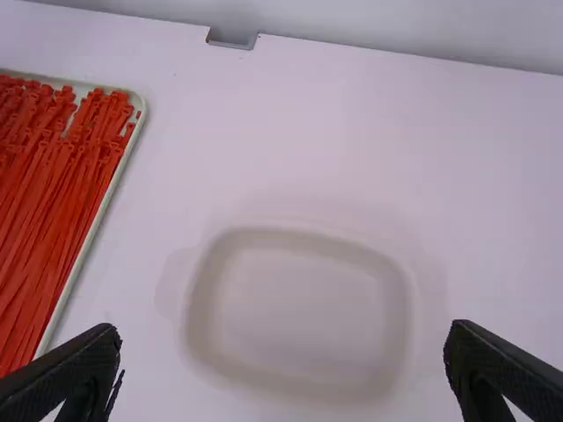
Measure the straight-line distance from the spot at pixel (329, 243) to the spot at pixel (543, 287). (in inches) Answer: The distance is about 8 in.
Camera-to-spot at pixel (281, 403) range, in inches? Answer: Its depth is about 10 in.
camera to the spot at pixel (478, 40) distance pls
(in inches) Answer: 16 in.
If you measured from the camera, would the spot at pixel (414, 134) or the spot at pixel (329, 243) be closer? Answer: It looks like the spot at pixel (329, 243) is nearer.
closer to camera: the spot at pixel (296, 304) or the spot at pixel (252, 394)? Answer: Should be the spot at pixel (252, 394).
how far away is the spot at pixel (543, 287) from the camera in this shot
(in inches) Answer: Around 13 in.
